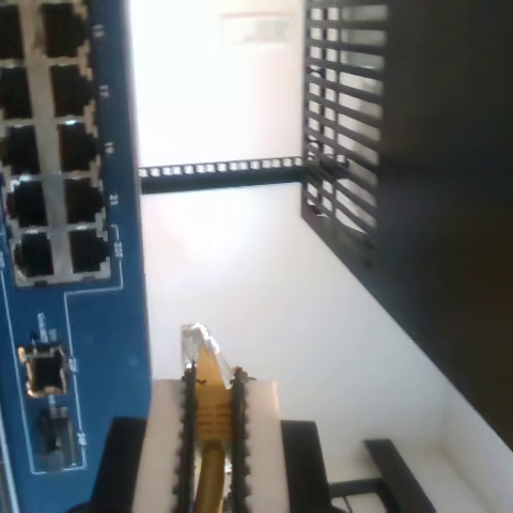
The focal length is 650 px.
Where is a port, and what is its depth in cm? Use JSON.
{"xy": [43, 360], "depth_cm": 19.2}
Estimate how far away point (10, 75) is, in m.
0.160
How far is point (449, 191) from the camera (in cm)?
33.0
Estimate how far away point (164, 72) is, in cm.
147.3
